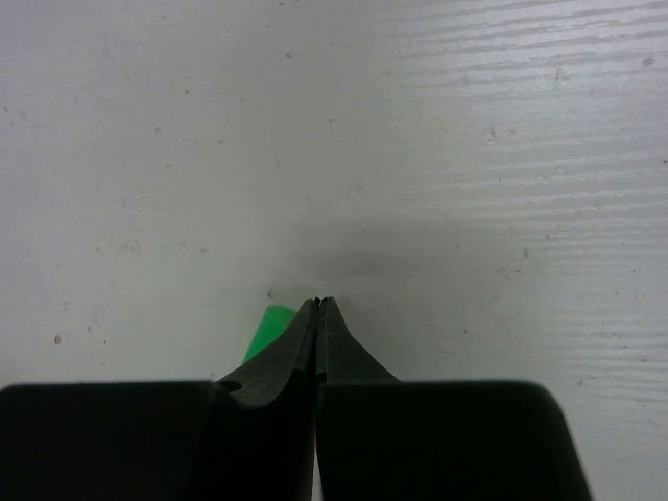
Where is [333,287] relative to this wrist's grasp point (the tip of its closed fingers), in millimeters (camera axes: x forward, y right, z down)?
(11, 4, -6)

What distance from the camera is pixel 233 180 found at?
16.4cm

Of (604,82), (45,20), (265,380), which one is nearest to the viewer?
(265,380)

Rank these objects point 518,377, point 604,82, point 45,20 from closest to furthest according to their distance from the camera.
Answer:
point 604,82 < point 518,377 < point 45,20

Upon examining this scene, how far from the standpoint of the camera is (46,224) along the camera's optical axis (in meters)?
0.199

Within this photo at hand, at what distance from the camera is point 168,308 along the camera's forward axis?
186mm

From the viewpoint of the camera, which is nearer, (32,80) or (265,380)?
(265,380)

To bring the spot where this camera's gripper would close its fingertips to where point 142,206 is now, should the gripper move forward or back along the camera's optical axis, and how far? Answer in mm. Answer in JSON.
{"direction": "forward", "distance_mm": 30}

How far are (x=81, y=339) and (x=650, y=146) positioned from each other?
0.820 ft

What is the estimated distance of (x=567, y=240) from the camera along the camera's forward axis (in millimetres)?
132

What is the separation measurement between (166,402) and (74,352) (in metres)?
0.219

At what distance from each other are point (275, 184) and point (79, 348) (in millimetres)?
141

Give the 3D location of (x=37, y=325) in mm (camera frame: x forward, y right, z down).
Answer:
(216, -158, 38)

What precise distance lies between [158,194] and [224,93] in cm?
5.3

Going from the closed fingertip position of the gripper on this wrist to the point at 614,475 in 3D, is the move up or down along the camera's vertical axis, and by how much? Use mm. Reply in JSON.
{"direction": "down", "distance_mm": 58}

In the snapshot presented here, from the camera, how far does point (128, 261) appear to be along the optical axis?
188mm

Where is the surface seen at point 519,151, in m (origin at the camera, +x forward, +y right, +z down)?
(0.131, 0.058, -0.032)

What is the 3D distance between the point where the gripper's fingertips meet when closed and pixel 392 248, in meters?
0.033

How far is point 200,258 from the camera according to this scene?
17.6 cm

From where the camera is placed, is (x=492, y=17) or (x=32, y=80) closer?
(x=492, y=17)

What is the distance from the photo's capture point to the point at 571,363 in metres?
0.139

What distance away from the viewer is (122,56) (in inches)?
6.60

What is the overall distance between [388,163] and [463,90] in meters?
0.033

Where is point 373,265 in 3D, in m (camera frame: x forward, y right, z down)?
(0.153, 0.014, 0.004)

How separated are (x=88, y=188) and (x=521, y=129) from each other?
0.181 metres

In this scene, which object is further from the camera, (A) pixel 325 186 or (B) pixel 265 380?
(A) pixel 325 186

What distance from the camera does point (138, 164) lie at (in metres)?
0.176
